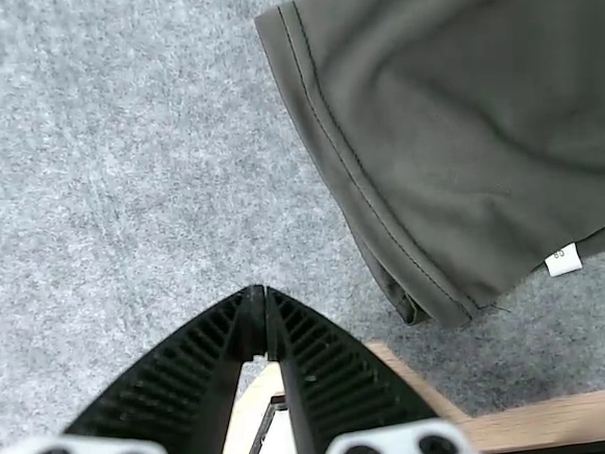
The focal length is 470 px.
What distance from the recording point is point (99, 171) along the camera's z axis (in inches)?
9.00

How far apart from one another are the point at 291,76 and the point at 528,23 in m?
0.10

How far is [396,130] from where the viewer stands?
0.22 m

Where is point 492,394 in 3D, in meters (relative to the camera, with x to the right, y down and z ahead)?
(0.095, 0.084, 0.245)

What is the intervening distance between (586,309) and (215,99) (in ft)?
0.66

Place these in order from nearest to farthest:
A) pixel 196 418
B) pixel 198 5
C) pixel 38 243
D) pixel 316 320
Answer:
pixel 196 418, pixel 316 320, pixel 198 5, pixel 38 243

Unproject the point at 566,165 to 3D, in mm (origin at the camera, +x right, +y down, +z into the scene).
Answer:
(117, -27, 216)

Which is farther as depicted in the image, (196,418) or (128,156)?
(128,156)

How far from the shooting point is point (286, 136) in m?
0.22

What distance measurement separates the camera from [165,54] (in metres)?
0.21

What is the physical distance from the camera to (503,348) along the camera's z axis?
239 millimetres

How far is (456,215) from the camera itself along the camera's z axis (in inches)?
8.85

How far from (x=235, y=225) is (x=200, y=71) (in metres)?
0.07

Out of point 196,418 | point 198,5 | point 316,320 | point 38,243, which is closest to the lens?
point 196,418

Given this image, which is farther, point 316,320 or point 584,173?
point 584,173

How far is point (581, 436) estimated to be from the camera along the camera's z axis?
0.25 m

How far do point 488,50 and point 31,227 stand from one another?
232 millimetres

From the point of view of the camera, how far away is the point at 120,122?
0.730 ft

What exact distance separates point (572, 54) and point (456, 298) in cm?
11.8

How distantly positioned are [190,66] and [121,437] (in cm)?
17.6

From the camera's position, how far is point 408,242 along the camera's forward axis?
0.23m

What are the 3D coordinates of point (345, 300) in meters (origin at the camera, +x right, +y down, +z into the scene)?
(0.021, 0.037, 0.238)
